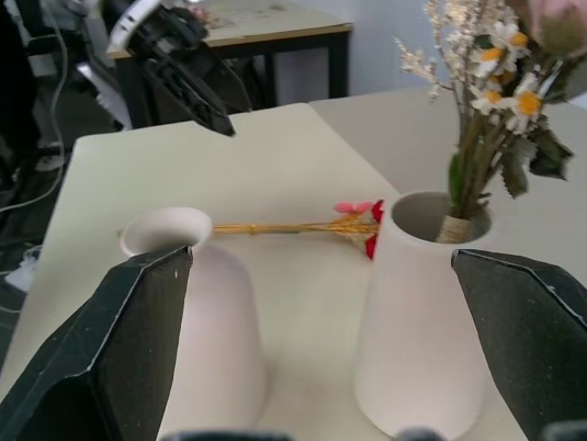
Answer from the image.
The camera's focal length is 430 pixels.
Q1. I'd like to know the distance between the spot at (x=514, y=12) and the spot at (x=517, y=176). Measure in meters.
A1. roughly 0.066 m

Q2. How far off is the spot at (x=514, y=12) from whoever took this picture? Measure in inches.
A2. roughly 6.6 in

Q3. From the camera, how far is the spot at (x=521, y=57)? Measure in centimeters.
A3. roughly 17.2 cm

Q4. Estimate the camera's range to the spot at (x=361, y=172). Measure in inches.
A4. roughly 22.6 in

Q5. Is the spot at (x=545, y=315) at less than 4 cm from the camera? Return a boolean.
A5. false

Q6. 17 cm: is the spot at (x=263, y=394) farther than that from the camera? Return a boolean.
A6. true

